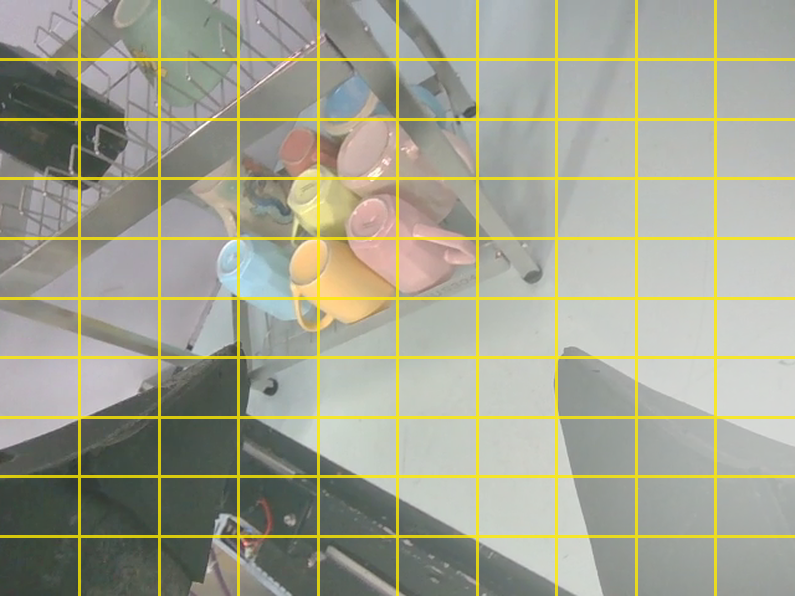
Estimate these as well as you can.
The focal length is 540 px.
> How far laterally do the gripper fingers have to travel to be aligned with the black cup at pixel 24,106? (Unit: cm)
Approximately 28.2 cm to the left.
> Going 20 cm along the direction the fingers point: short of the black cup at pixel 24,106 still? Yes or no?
yes
